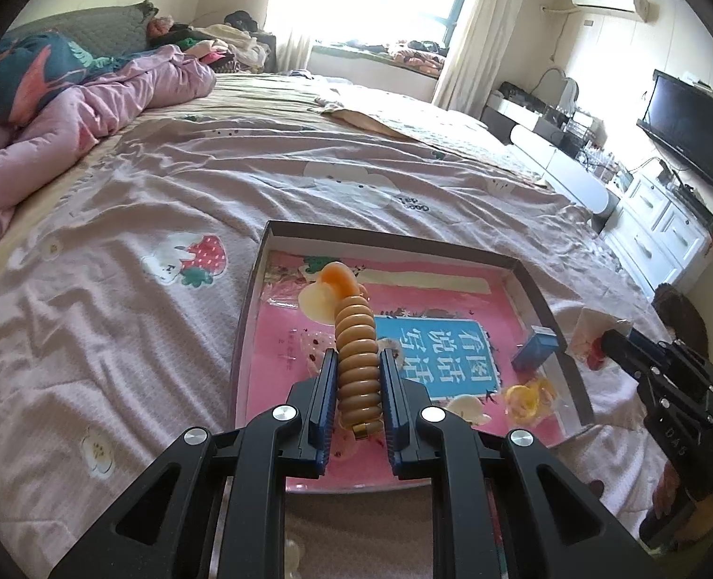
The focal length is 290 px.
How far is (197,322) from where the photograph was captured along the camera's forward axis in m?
0.204

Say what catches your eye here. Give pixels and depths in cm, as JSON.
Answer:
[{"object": "small blue carton", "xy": [537, 350], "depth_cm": 22.9}, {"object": "ribbed orange hair clip", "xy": [356, 357], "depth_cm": 11.1}, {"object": "wrinkled pink bedsheet", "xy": [169, 178], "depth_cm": 33.9}]

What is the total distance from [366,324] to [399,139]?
0.689 metres

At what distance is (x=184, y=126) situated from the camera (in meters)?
0.436

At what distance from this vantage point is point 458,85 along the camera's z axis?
2.016 m

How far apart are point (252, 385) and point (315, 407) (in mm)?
129

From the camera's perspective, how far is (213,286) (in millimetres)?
235

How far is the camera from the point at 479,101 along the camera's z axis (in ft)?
7.103

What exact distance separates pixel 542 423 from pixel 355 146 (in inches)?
21.22

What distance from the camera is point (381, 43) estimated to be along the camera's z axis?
2.008 metres

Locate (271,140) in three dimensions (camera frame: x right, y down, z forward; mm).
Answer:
(-155, -272, 466)

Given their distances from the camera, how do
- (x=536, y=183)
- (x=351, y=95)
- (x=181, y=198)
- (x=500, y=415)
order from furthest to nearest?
1. (x=351, y=95)
2. (x=536, y=183)
3. (x=181, y=198)
4. (x=500, y=415)

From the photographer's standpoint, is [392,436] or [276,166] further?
[276,166]

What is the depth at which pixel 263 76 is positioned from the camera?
1198mm

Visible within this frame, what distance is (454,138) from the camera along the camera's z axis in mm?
864

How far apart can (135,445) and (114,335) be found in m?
0.102

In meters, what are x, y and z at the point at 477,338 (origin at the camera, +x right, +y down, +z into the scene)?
(0.119, 0.048, 0.267)

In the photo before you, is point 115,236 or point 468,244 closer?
point 115,236
